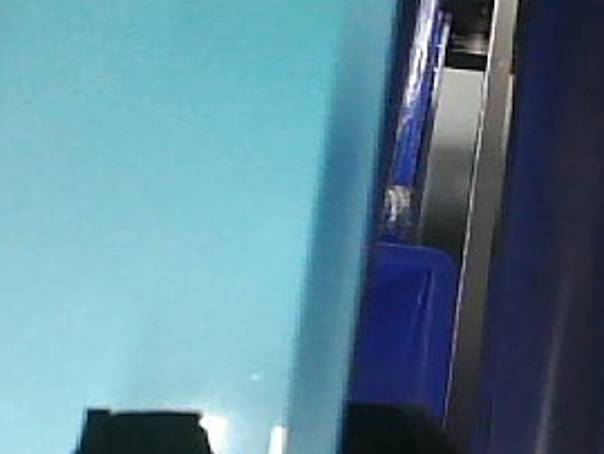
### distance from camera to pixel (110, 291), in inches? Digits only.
7.7

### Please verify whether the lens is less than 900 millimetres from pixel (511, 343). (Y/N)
Y

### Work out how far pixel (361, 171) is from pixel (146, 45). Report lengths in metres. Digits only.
0.100

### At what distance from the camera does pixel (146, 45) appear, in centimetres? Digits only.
20.3

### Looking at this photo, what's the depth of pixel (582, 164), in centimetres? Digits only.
40.6

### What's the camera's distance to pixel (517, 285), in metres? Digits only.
0.383

